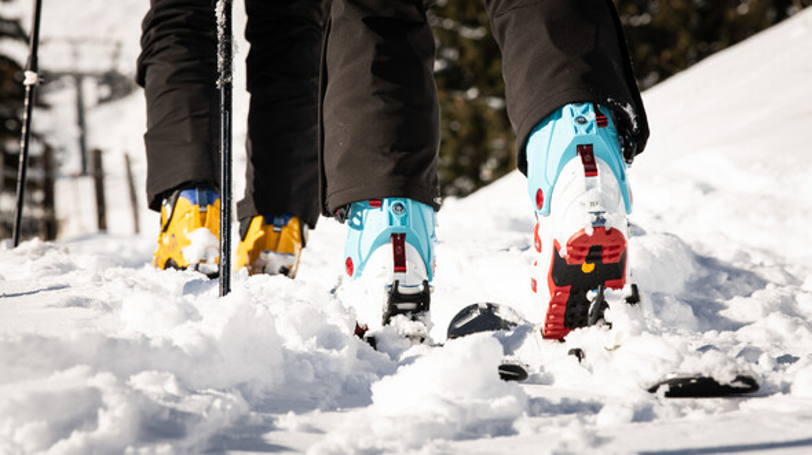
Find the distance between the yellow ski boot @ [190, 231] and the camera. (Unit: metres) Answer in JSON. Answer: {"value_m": 1.60}
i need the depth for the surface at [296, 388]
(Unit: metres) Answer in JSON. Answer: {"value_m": 1.03}
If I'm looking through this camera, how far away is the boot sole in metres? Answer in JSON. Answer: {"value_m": 1.14}
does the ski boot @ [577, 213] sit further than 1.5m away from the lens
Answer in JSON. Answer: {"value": false}
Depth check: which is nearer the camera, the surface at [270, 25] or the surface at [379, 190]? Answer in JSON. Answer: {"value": "surface at [379, 190]"}
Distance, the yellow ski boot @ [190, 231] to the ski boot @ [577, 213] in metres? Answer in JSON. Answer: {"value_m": 0.78}
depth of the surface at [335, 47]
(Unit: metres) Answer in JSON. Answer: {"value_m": 1.37}
